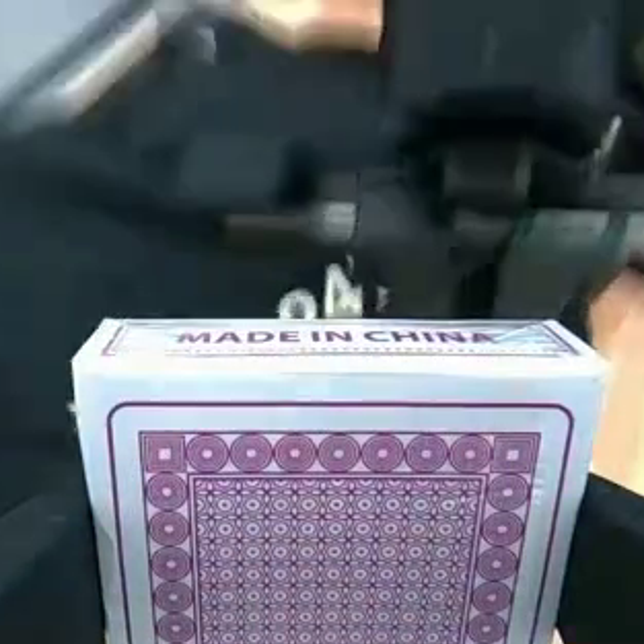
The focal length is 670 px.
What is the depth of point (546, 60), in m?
0.136
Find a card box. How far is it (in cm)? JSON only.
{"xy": [338, 540], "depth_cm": 8.9}
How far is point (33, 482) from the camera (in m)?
0.281
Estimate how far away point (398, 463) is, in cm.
8.5
